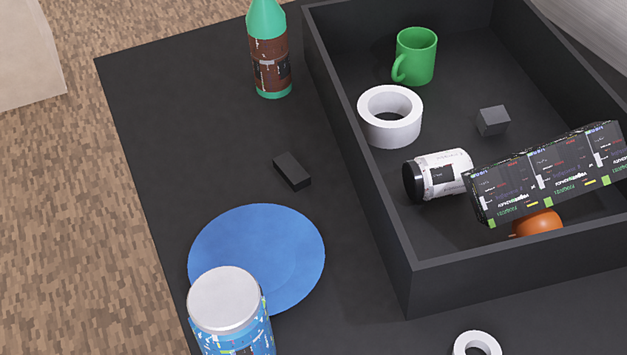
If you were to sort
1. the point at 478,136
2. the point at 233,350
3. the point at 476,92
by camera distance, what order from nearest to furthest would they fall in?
the point at 233,350 → the point at 478,136 → the point at 476,92

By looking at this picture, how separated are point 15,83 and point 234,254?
1.791 metres

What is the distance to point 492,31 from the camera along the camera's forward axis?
1.201 m

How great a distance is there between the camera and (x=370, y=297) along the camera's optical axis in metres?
0.807

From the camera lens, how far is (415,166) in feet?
2.865

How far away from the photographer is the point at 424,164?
871 millimetres

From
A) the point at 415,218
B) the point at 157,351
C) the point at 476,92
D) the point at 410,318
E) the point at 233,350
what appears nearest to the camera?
the point at 233,350

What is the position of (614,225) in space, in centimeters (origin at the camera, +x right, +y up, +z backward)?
(37.2, -6.0, -72.7)

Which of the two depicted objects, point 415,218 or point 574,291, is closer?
point 574,291

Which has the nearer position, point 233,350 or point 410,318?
point 233,350

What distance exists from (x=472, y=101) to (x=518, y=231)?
1.077 ft

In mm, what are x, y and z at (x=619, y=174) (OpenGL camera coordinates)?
(403, 3, -773)

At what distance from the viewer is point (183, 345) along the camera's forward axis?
160.9cm

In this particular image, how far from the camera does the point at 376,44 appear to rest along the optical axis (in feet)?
3.869

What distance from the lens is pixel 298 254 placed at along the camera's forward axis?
2.800 feet

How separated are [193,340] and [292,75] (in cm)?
56.3

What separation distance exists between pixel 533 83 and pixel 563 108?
0.099 meters

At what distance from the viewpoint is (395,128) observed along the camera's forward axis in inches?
37.65

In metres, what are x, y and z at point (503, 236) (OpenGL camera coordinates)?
(0.279, -0.086, -0.860)

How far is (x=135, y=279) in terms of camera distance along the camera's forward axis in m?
1.760

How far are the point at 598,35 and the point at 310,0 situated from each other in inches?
23.59
